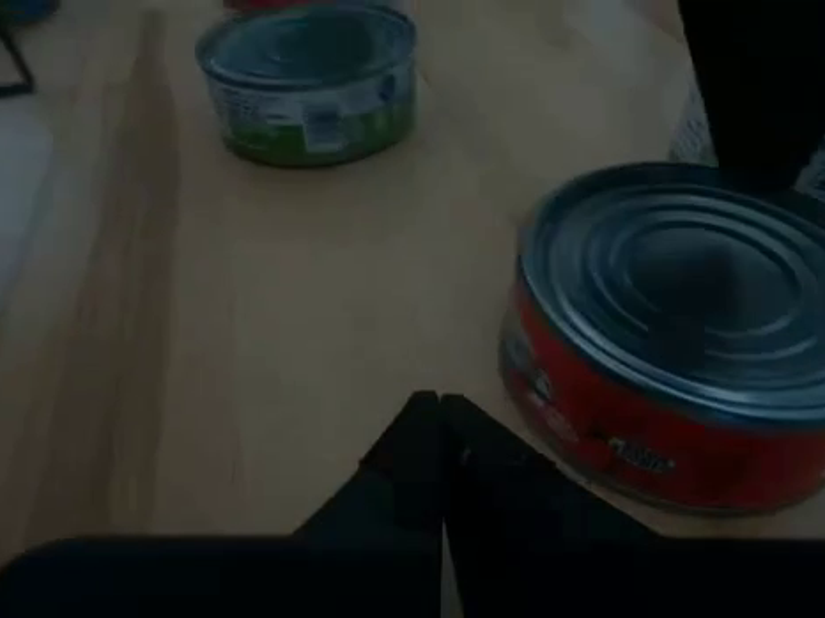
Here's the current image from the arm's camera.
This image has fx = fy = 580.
The photo places the green-labelled tin at (308, 64) at a depth of 8.1 inches.
Seen from the wrist camera, the green-labelled tin at (308, 64) sits off the gripper axis vertically, at 2.9 inches up.
Compared with the jaws, the green-labelled tin at (308, 64) is off to the left.
